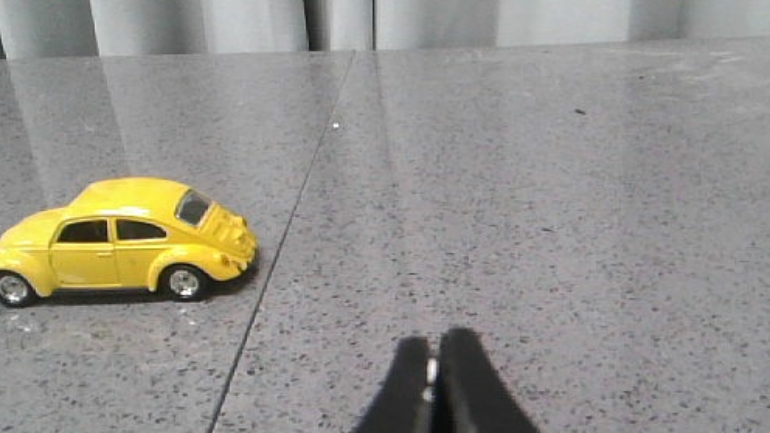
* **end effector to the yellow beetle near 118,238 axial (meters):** 0.18
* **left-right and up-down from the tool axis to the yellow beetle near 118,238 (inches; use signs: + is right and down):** [-5, 2]
